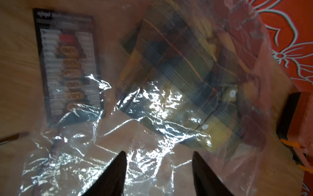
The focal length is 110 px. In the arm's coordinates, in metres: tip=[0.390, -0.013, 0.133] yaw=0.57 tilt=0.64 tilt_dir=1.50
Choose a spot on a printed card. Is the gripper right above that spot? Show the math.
Printed card: pixel (67, 64)
Going straight down, the gripper lands at: (132, 126)
Gap right in the image ≈ -0.093 m
Gap up in the image ≈ 0.093 m
Image right, in the arm's axes = (cos(yaw), sin(yaw)) = (cos(0.57), sin(0.57)) = (0.842, 0.540)
Image up, in the arm's axes = (-sin(yaw), cos(yaw)) = (-0.540, 0.842)
Move = gap right × image right + gap up × image up = -0.093 × (0.842, 0.540) + 0.093 × (-0.540, 0.842) = (-0.129, 0.028) m
Target = tip + move = (0.390, -0.013) + (-0.129, 0.028) = (0.261, 0.015) m
Distance to move = √((-0.129)² + 0.028²) = 0.132 m
Lined up (within 0.02 m)? 0.132 ≥ 0.02, so no
